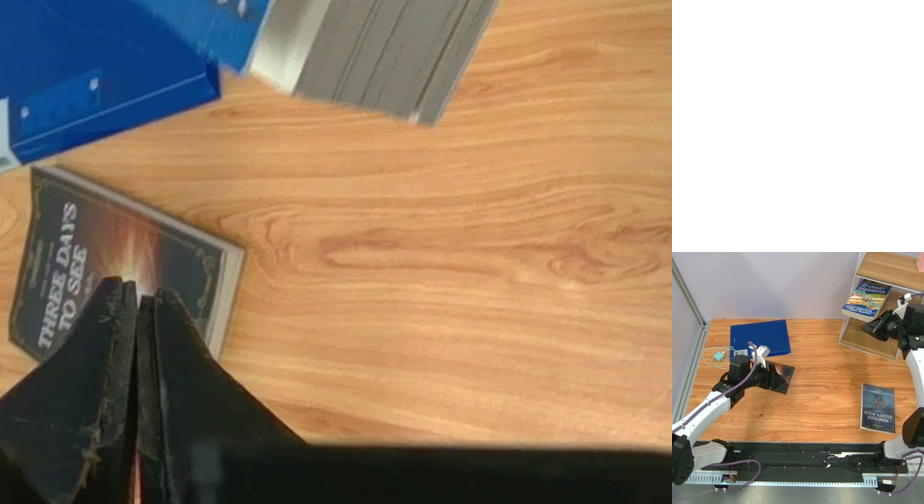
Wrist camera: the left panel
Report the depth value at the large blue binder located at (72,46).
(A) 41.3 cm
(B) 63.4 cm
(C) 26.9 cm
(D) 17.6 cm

(B)

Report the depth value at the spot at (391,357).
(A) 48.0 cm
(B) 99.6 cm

(A)

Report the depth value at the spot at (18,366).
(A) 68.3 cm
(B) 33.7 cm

(A)

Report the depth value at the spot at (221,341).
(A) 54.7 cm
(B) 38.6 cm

(A)

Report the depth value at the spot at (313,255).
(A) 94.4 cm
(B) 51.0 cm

(B)

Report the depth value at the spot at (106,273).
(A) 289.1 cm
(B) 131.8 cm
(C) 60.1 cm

(C)

